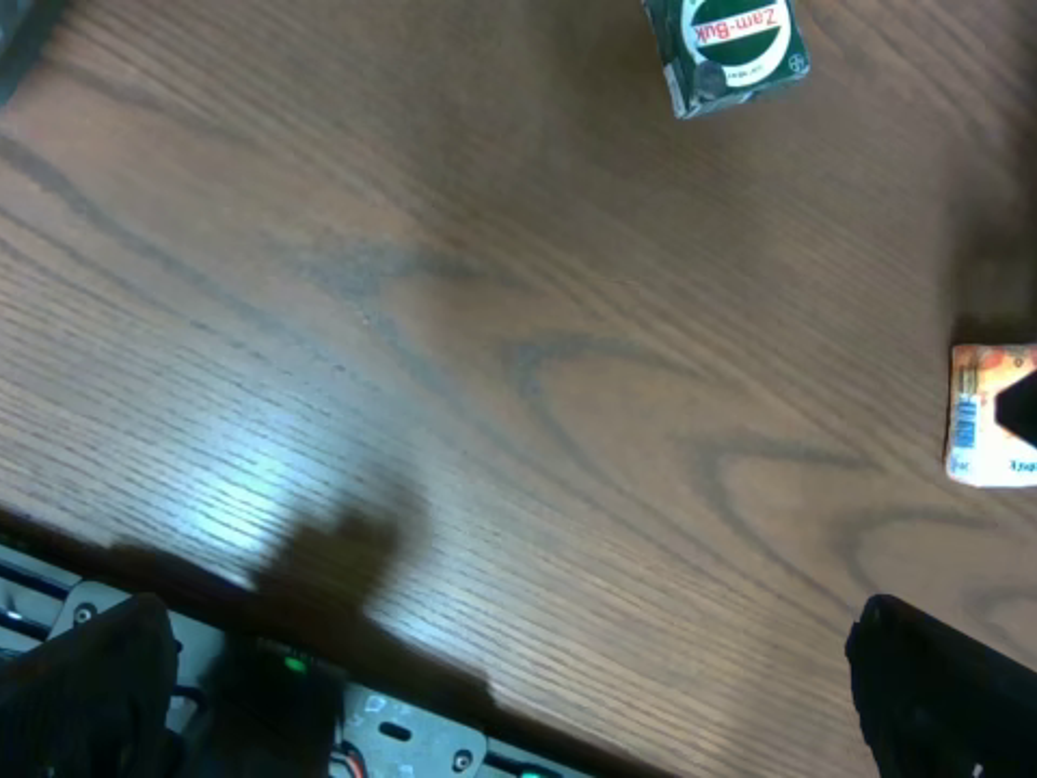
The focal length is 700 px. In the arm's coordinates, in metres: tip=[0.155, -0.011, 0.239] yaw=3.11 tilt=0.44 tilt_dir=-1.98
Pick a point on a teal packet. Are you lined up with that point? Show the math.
Teal packet: at (733, 52)
Spot straight below the gripper: (414, 431)
Gap right in the image: about 0.143 m
Gap up in the image: about 0.180 m
Image right, in the arm's axes = (cos(yaw), sin(yaw)) = (cos(3.11), sin(3.11)) = (-1.000, 0.032)
Image up, in the arm's axes = (-sin(yaw), cos(yaw)) = (-0.032, -1.000)
Move = gap right * image right + gap up * image up = 0.143 * (-1.000, 0.032) + 0.180 * (-0.032, -1.000) = (-0.149, -0.175) m
New position = tip + move = (0.155, -0.011) + (-0.149, -0.175) = (0.006, -0.186) m
Length of the move = sqrt((-0.149)^2 + (-0.175)^2) = 0.230 m
Lined up (within 0.02 m)? 0.230 >= 0.02, so no
